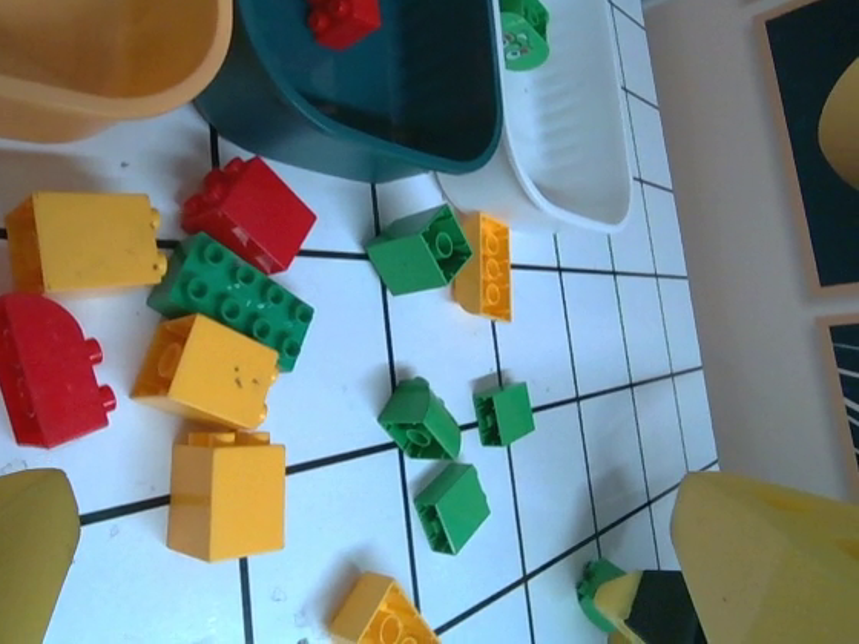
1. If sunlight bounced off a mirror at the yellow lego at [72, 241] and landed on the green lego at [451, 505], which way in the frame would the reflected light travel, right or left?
Right
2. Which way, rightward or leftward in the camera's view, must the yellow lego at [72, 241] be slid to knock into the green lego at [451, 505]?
Rightward
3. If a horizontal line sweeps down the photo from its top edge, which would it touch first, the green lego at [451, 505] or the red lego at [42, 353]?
The red lego
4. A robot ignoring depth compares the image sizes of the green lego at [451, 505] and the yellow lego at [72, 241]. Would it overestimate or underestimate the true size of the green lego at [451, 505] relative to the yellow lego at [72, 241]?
Underestimate
